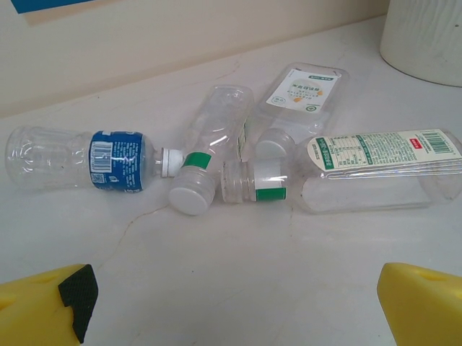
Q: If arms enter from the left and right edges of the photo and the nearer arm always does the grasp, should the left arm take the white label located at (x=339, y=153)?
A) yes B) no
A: B
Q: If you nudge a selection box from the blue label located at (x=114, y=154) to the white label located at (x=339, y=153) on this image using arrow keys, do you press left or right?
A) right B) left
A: A
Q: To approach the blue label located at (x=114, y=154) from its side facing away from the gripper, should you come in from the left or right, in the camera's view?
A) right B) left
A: B
